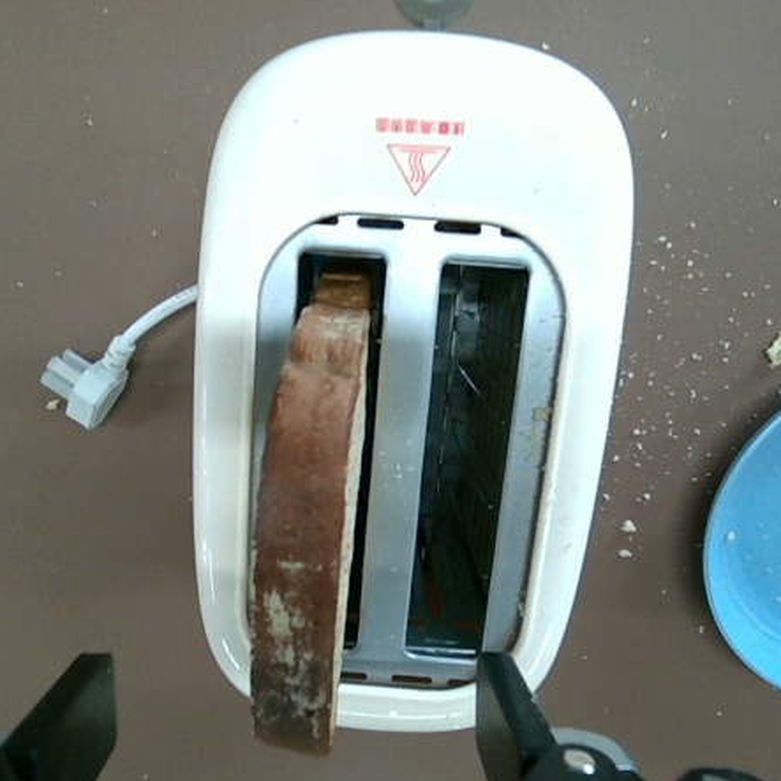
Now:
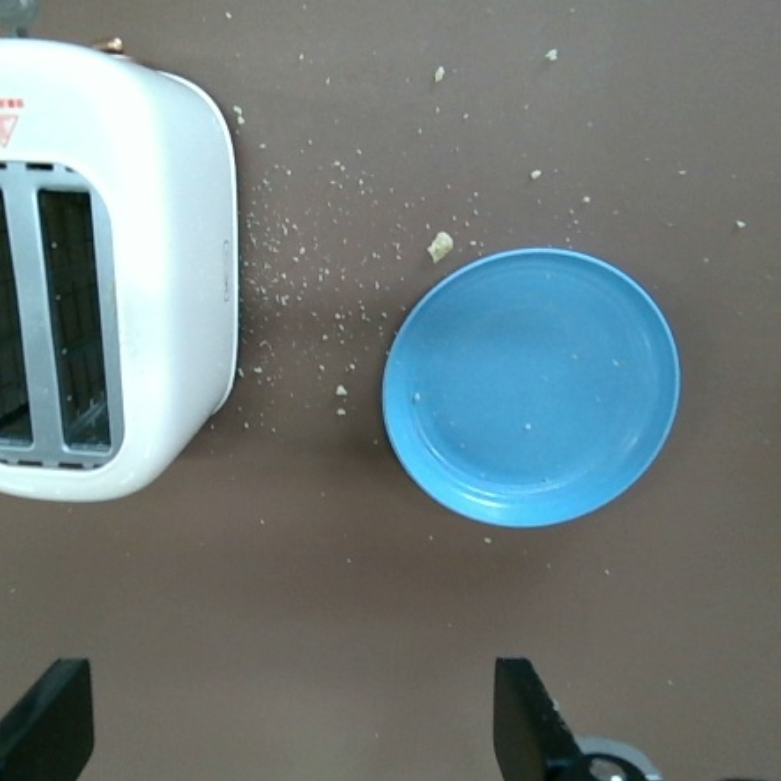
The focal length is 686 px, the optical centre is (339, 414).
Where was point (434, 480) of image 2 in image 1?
[750, 646]
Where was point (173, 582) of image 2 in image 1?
[366, 766]
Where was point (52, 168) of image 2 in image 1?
[478, 230]
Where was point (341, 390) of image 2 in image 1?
[628, 525]
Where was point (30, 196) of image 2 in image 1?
[431, 272]
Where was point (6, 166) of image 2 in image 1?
[402, 225]
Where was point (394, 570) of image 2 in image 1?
[663, 754]
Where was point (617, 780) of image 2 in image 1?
on the gripper
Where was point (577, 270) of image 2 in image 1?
out of view
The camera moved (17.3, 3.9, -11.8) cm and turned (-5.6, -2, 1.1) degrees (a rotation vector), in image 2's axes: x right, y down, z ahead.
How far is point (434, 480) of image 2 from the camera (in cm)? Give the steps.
Same point in image 1: (750, 646)
Lens distortion: small
Corrected for the turn = (750, 646) rotated by (5.6, 2, -1.1) degrees = (775, 570)
Shift in x = 775 - 434 = 341 px
Pixels from centre = 775 - 339 = 436 px
Depth = (focal length * move right - pixels from centre * move ahead) / shift = (686 * 17.3 - 436 * (-11.8)) / 341 = (11867.8 - (-5144.8)) / 341 = 17012.6 / 341 = 49.9 cm
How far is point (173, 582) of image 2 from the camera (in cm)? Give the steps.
Same point in image 1: (366, 766)
Lens distortion: small
Corrected for the turn = (366, 766) rotated by (5.6, 2, -1.1) degrees = (394, 685)
Shift in x = 394 - 173 = 221 px
Pixels from centre = 394 - 339 = 55 px
Depth = (focal length * move right - pixels from centre * move ahead) / shift = (686 * 17.3 - 55 * (-11.8)) / 221 = (11867.8 - (-649)) / 221 = 12516.8 / 221 = 56.6 cm
